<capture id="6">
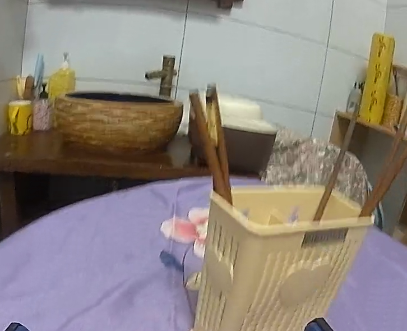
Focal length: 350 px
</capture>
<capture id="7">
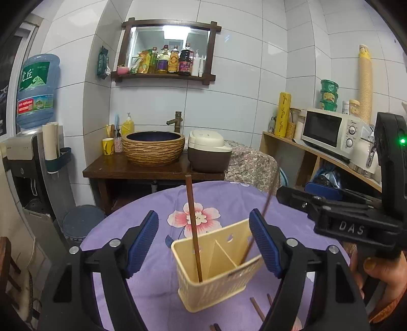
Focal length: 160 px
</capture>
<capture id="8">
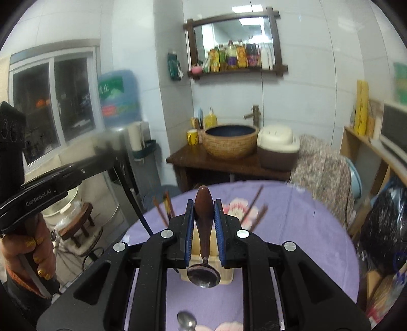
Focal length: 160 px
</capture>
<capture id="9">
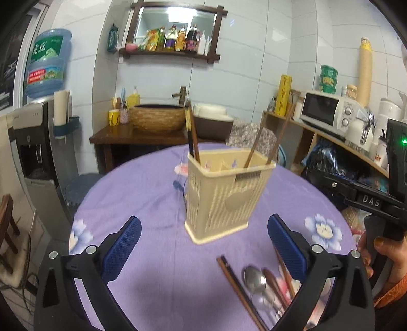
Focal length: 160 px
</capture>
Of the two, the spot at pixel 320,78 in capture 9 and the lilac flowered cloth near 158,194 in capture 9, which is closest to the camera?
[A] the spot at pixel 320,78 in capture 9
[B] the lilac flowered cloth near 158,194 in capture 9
B
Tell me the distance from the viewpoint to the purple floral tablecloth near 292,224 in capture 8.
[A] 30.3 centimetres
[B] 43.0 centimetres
B
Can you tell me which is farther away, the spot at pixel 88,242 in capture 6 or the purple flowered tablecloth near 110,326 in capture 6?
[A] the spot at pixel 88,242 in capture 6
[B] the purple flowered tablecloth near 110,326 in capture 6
A
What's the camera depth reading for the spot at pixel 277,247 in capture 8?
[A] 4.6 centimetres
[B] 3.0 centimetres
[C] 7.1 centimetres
C
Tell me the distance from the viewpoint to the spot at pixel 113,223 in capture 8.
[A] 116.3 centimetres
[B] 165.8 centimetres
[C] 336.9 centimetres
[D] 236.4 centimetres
A
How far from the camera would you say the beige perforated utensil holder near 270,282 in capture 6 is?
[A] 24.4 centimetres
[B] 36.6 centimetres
A
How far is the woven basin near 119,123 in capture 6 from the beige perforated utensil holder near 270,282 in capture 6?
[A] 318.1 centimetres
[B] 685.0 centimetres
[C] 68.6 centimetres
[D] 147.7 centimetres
C
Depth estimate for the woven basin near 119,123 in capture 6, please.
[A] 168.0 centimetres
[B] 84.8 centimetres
B
